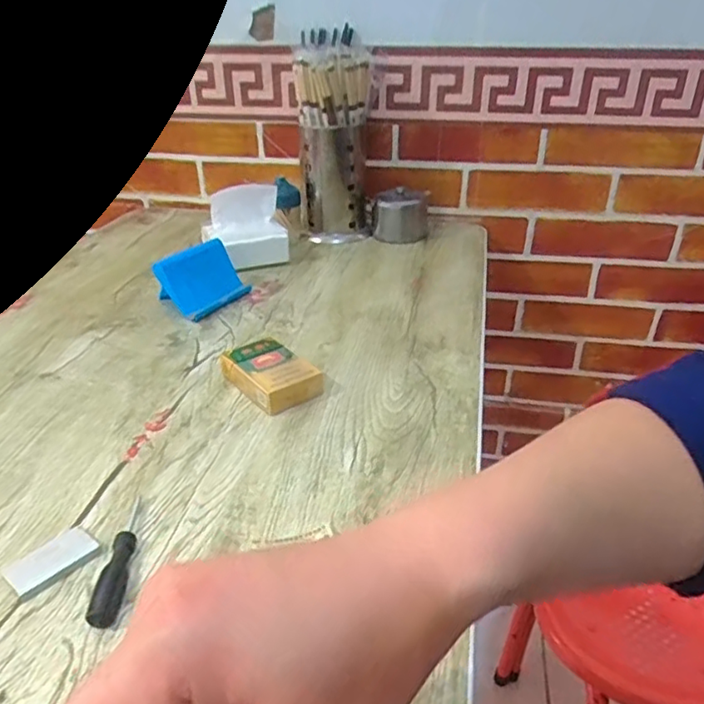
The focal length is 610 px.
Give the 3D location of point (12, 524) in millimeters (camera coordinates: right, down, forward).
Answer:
(-227, 116, 411)

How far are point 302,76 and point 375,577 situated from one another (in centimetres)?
74.1

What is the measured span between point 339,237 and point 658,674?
66.9 centimetres

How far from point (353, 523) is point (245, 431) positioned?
0.136m

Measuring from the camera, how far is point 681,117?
0.836 metres

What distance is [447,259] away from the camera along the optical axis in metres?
0.825

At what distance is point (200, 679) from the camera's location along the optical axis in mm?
174

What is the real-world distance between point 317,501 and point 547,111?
696 mm

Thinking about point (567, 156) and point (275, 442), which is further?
point (567, 156)

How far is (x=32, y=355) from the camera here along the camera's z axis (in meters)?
0.611

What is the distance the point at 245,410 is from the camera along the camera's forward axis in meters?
0.524

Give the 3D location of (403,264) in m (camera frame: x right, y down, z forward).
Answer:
(0.069, -0.118, 0.824)

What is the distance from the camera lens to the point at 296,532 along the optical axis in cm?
40.0

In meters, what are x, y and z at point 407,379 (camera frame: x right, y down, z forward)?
(0.051, 0.026, 0.563)

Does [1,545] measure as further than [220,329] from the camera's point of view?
No

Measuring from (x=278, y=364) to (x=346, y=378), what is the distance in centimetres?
6.6

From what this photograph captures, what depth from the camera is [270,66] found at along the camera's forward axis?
0.887 metres

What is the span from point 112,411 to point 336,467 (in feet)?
0.679

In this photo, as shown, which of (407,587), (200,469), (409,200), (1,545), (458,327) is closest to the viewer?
(407,587)

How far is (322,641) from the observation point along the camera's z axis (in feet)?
0.611

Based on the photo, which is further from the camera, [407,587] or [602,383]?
[602,383]

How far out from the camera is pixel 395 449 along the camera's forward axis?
1.559 ft

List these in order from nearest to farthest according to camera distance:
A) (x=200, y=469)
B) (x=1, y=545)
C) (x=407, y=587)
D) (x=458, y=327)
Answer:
1. (x=407, y=587)
2. (x=1, y=545)
3. (x=200, y=469)
4. (x=458, y=327)
